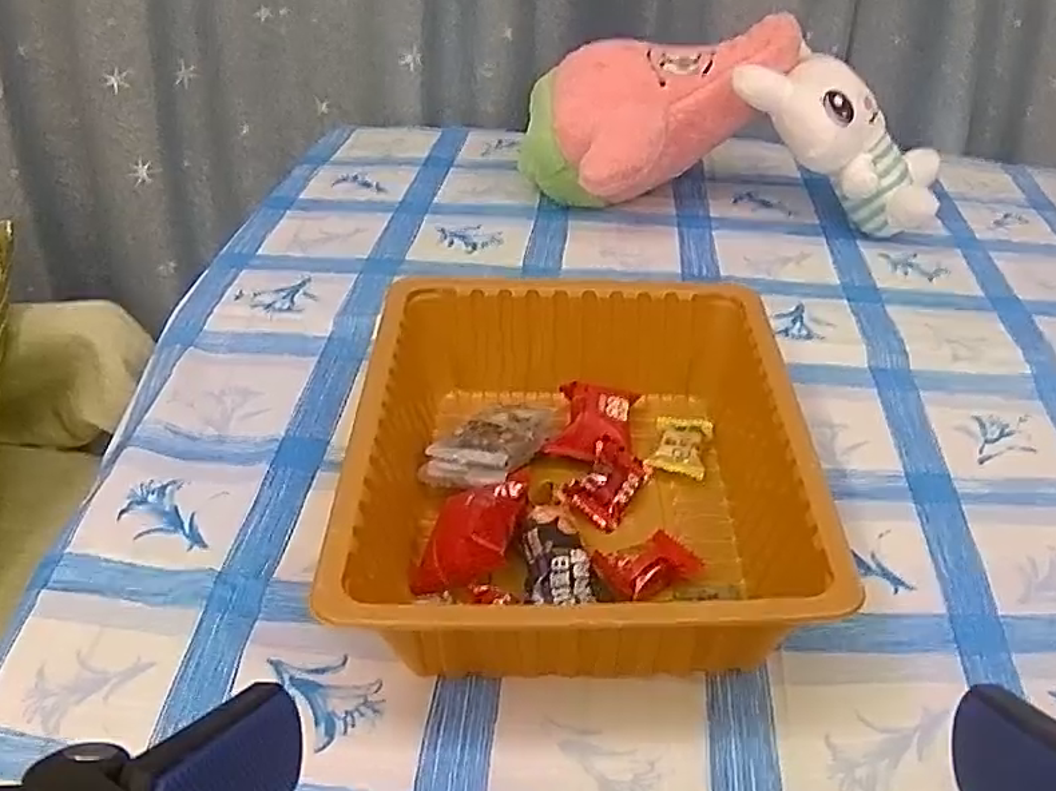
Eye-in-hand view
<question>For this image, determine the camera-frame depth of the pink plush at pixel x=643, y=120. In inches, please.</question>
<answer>The camera is 29.5 inches from the pink plush at pixel x=643, y=120.</answer>
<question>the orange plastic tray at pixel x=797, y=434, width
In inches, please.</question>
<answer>Approximately 8.6 inches.</answer>
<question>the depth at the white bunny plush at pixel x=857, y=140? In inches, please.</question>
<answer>29.6 inches, roughly.</answer>
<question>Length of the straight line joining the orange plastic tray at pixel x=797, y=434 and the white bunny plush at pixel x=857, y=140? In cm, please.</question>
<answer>My estimate is 38.1 centimeters.</answer>
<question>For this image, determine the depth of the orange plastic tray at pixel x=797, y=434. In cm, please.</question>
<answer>It's roughly 47.3 centimeters from the lens.</answer>
